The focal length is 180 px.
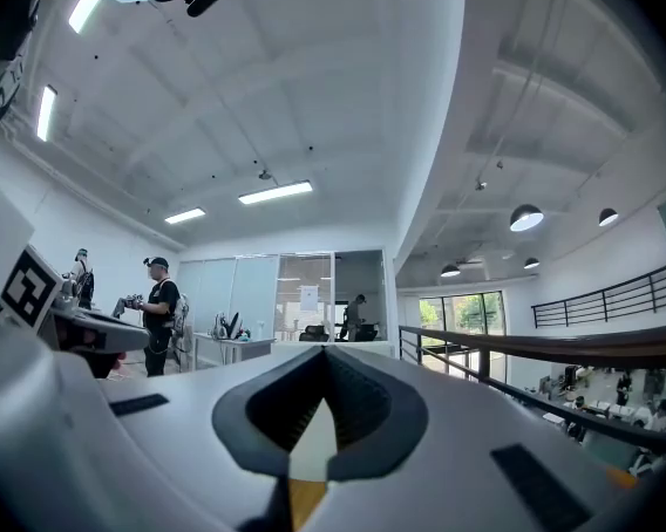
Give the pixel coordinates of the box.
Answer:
(317, 438)

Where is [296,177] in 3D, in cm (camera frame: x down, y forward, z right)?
(-164.3, 301.7, -67.6)

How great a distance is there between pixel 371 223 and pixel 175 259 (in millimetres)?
4982

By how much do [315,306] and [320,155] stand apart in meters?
2.50

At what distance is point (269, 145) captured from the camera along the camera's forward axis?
234.5cm

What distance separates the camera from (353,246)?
3.09 meters

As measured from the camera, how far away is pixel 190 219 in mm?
3810

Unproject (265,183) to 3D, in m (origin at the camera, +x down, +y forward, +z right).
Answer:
(-1.530, 2.948, -1.239)

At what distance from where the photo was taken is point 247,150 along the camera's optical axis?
94.02 inches

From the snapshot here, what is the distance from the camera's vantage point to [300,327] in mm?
2854

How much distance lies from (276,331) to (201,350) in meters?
1.82

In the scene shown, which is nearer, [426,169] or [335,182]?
[426,169]

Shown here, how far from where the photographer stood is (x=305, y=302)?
9.695ft

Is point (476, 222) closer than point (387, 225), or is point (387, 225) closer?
point (387, 225)

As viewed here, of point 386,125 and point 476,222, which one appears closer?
point 386,125

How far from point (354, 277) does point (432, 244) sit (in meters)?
2.51

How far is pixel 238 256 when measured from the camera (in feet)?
11.37

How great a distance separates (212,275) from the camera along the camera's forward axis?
3.46 meters
